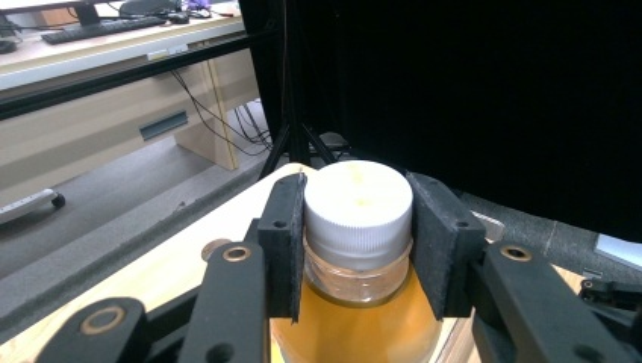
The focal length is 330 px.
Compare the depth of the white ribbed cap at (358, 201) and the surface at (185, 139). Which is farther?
surface at (185, 139)

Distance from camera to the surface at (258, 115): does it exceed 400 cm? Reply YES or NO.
NO.

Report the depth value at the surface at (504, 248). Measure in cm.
6.8

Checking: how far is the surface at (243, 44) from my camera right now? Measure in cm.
124.8

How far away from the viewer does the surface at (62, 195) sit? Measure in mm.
1635

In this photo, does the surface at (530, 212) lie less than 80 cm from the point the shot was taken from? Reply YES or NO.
NO.

